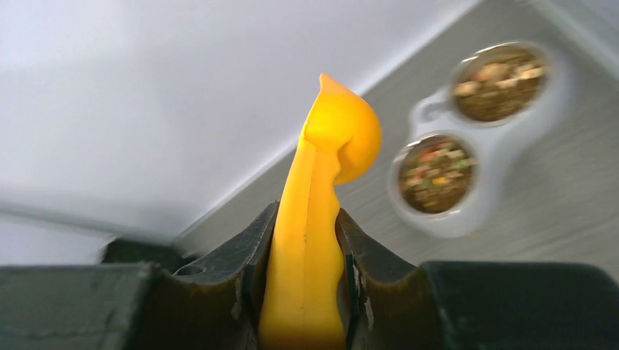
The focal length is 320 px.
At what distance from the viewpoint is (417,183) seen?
0.485m

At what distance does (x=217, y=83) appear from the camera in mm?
631

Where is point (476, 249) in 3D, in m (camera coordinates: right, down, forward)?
(0.226, 0.101, 0.429)

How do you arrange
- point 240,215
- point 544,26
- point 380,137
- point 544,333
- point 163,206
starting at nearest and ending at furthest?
point 544,333 < point 380,137 < point 544,26 < point 240,215 < point 163,206

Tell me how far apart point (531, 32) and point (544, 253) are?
0.328m

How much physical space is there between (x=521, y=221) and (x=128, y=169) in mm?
833

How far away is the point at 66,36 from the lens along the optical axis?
0.515 metres

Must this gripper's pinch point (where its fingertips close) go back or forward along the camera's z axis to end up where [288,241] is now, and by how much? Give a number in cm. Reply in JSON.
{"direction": "back", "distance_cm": 4.9}

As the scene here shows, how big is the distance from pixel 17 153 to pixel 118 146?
212 millimetres

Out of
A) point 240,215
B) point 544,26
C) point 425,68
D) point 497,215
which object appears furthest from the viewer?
point 240,215

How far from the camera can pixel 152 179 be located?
83.4 cm

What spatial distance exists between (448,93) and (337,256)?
1.481ft

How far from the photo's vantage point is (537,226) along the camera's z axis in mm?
391

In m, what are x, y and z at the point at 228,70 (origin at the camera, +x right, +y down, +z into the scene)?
(-0.160, -0.206, 0.611)

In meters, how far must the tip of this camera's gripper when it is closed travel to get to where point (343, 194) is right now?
0.481

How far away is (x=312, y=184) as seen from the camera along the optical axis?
0.122m

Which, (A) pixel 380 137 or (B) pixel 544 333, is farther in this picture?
(A) pixel 380 137

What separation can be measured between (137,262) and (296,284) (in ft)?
2.943

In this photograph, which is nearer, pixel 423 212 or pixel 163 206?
pixel 423 212

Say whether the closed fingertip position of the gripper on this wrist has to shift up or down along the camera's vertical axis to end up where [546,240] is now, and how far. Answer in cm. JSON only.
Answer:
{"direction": "down", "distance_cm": 6.2}

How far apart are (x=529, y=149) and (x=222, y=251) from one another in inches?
18.40

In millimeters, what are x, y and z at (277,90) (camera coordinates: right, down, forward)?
(-71, -180, 665)

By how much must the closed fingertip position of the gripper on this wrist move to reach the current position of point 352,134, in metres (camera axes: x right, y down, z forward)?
(0.025, -0.039, 0.018)

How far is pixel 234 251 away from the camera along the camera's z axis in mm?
89

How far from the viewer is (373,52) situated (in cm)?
62.3

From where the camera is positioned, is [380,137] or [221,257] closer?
[221,257]

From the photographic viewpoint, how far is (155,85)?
2.011 feet
